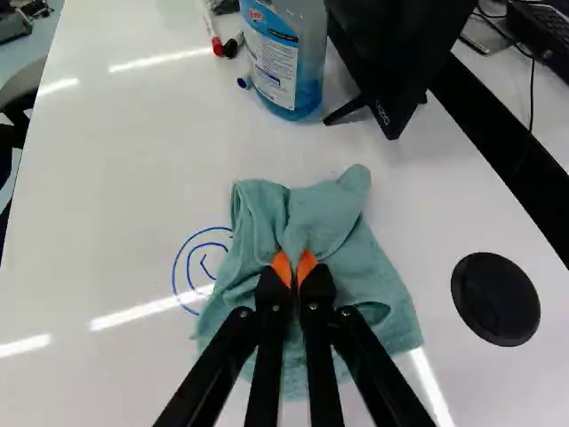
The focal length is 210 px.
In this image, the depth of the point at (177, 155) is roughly 0.277 m.
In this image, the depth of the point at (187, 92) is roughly 0.321 m.
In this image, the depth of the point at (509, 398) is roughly 0.173 m.
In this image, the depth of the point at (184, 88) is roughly 0.324 m.
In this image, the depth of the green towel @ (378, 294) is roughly 0.181 m.
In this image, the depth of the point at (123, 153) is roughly 0.278 m.
